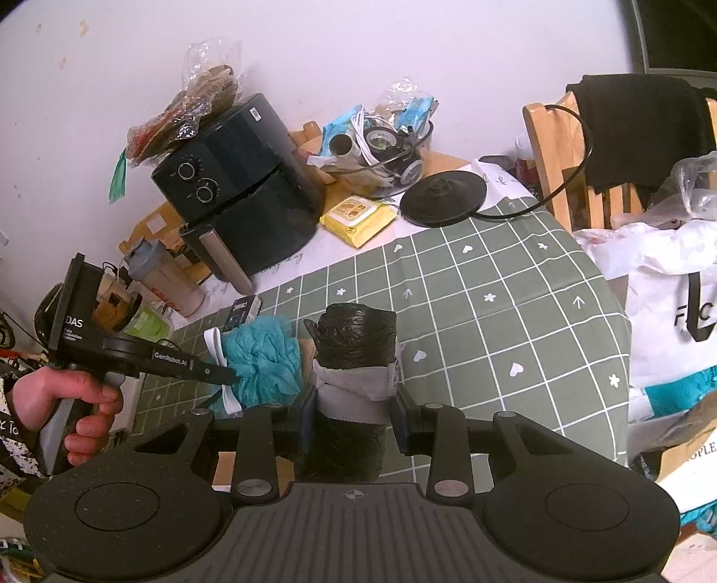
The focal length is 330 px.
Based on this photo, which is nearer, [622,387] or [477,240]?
[622,387]

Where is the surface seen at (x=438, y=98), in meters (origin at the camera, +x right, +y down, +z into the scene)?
(0.212, -0.533, 0.701)

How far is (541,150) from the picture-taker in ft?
1.262

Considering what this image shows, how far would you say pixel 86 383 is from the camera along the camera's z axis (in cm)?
20.4

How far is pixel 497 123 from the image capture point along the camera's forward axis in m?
0.736

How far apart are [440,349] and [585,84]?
1.466 feet

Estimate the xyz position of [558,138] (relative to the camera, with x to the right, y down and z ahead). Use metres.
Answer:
(0.294, -0.249, 0.370)

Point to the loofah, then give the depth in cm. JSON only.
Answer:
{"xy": [265, 359], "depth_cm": 34.5}

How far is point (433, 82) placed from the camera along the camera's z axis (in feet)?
2.196

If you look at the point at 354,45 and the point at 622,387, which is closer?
the point at 622,387

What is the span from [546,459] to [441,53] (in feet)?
2.849

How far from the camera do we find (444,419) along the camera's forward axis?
3.58 inches

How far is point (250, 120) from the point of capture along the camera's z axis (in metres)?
0.494

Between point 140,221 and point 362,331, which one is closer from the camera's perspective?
point 362,331

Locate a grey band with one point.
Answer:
[354,392]

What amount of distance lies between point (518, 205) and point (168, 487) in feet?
1.719

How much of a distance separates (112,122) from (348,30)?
29.02 inches

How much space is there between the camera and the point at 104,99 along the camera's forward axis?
63.8 centimetres

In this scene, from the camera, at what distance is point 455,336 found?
0.366 meters
